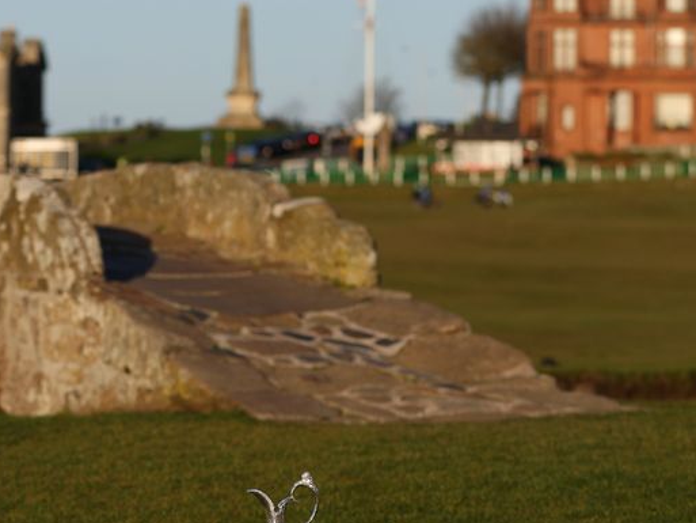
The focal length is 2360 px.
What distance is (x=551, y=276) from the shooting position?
167ft

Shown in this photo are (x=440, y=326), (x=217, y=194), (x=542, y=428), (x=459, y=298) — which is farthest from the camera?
(x=459, y=298)

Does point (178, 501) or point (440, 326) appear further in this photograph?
point (440, 326)

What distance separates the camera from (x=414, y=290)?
47056 millimetres

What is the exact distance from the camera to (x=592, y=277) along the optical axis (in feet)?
166

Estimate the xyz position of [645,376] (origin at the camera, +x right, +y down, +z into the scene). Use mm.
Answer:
(3658, 1422, 29252)

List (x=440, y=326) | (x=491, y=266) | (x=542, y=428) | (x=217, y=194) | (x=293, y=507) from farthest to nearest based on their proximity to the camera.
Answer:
(x=491, y=266)
(x=217, y=194)
(x=440, y=326)
(x=542, y=428)
(x=293, y=507)

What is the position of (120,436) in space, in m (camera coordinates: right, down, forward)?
(-1.87, 1.44, 19.32)

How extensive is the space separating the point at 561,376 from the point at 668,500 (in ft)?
43.3

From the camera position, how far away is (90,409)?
21242 mm

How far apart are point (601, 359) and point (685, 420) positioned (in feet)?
35.1

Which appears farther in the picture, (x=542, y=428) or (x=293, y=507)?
(x=542, y=428)

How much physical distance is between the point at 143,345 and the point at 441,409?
2719mm

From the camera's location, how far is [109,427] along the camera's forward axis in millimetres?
19862

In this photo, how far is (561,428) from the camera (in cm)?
1965

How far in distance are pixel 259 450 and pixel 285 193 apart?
9.23 m

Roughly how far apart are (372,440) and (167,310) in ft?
14.4

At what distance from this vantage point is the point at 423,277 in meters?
50.8

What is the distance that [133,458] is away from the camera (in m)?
18.2

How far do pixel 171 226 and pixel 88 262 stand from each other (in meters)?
6.82

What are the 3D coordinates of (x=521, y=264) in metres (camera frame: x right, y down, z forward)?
(4.11, 0.07, 56.21)

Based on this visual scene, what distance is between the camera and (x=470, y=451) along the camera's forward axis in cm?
1821
